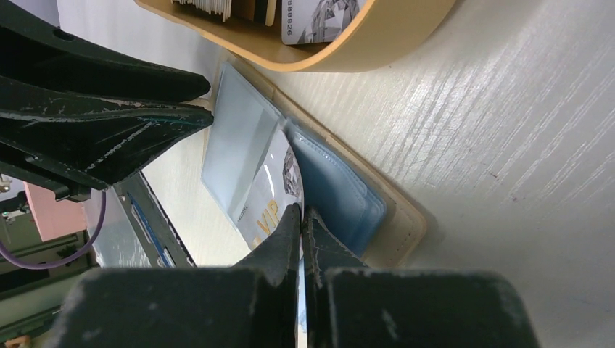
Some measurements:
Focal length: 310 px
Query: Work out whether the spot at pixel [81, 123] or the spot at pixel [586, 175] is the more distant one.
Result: spot at pixel [81, 123]
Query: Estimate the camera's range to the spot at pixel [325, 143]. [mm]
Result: 144
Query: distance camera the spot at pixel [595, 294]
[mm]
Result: 83
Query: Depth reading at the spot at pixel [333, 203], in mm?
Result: 139
